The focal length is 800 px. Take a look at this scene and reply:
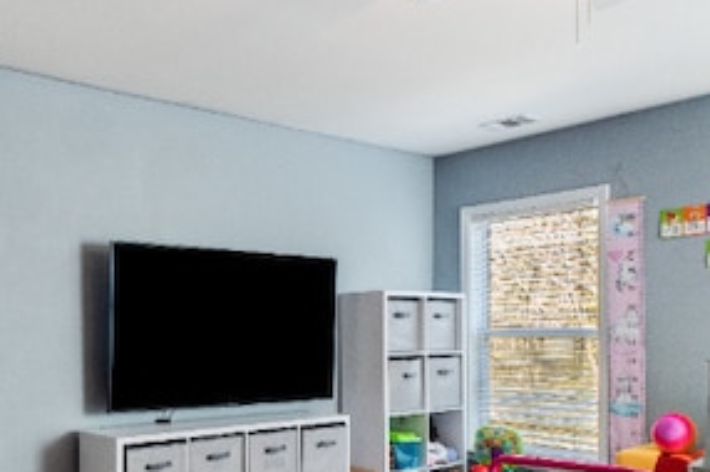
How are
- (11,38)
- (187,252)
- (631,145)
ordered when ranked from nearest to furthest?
(11,38), (187,252), (631,145)

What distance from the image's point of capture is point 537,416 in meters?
5.19

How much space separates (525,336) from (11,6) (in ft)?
12.0

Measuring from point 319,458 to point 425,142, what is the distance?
7.40ft

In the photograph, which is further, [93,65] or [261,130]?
[261,130]

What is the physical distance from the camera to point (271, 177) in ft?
15.8

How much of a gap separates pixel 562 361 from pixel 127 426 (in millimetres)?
2696

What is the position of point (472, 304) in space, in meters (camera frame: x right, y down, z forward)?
(0.78, 0.48, 5.59)

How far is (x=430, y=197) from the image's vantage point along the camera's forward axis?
587 cm

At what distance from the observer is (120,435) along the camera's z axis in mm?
3535

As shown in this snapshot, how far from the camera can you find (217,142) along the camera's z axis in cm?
454

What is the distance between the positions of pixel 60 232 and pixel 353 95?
66.1 inches

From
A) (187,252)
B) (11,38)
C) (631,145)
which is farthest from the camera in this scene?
(631,145)

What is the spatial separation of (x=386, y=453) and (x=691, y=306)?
185 cm

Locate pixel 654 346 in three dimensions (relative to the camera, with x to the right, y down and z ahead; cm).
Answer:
(163, 63, 464)

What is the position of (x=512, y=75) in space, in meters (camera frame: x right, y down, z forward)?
(0.74, -0.77, 4.11)

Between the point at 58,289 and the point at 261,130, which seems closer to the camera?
the point at 58,289

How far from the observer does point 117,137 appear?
4.06 metres

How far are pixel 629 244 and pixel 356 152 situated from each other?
1.75 metres

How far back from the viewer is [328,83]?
412 centimetres

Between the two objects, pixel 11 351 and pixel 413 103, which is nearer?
pixel 11 351

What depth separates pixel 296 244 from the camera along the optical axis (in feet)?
16.1

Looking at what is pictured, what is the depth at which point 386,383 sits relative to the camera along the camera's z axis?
472 cm
